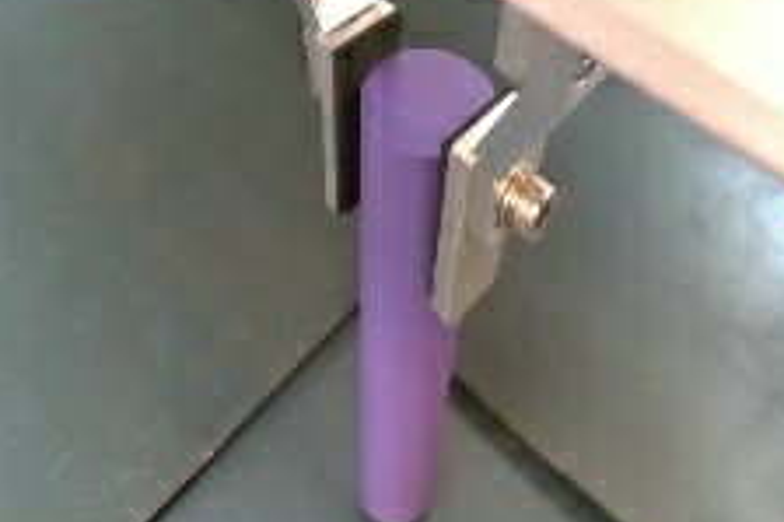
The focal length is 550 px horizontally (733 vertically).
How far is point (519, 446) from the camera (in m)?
0.269
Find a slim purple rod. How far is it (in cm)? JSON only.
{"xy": [414, 103], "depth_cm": 13.5}
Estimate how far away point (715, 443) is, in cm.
21.9
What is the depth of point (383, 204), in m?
0.139
